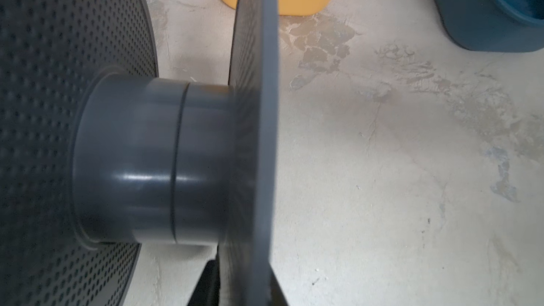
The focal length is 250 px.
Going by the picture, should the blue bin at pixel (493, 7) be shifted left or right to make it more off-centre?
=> right
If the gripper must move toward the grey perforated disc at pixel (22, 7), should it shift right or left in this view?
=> left
